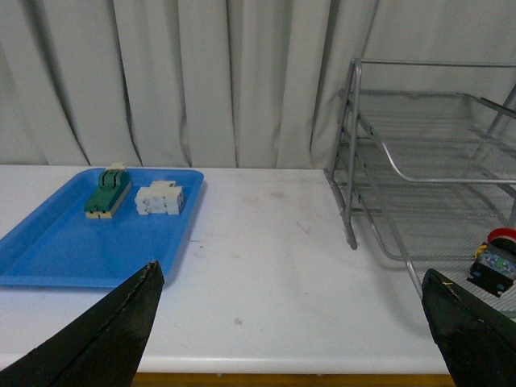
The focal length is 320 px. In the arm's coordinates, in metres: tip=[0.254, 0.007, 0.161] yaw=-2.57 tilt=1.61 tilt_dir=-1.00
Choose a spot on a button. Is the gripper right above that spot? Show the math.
Button: at (496, 262)
Where the gripper would land: below the picture
Offset right in the picture ≈ 0.243 m
Offset up in the picture ≈ 0.180 m
Picture right, in the arm's axes = (cos(yaw), sin(yaw)) = (cos(-2.57), sin(-2.57)) = (-0.841, -0.541)
Picture up, in the arm's axes = (-sin(yaw), cos(yaw)) = (0.541, -0.841)
Move = offset right · picture right + offset up · picture up = 0.243 · (-0.841, -0.541) + 0.180 · (0.541, -0.841) = (-0.107, -0.283) m
New position = tip + move = (0.254, 0.007) + (-0.107, -0.283) = (0.147, -0.276) m
Distance to move = √((-0.107)² + (-0.283)²) = 0.303 m
Lined up (within 0.02 m)? 0.303 ≥ 0.02, so no
